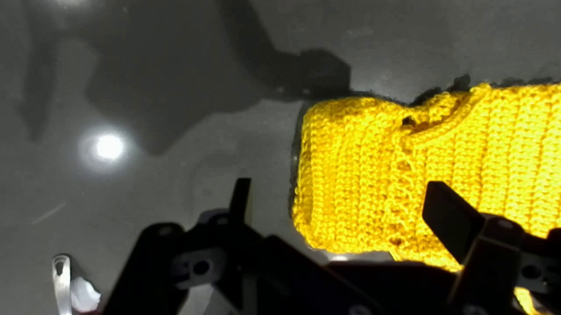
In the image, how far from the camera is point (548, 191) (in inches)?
9.60

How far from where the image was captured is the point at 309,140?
27.0 cm

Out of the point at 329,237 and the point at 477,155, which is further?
the point at 329,237

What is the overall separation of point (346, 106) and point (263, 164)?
0.308ft

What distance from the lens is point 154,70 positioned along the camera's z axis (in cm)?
28.1

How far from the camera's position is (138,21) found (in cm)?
27.0

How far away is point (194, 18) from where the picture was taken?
26.8 cm

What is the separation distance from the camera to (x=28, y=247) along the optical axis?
13.17 inches

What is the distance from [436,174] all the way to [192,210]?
227 millimetres

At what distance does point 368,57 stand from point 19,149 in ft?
1.093

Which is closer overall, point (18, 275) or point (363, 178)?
point (363, 178)

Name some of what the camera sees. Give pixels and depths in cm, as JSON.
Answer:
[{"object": "counter", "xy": [263, 144], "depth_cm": 29.7}, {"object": "cloth", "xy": [351, 175], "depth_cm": 28.3}]

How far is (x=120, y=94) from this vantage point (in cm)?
28.8

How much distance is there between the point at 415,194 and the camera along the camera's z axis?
27.8 centimetres

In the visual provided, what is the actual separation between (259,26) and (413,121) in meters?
0.152

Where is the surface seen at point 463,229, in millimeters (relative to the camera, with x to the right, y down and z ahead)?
(73, 28, 128)

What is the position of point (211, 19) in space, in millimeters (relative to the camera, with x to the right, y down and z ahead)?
(-58, -115, 268)
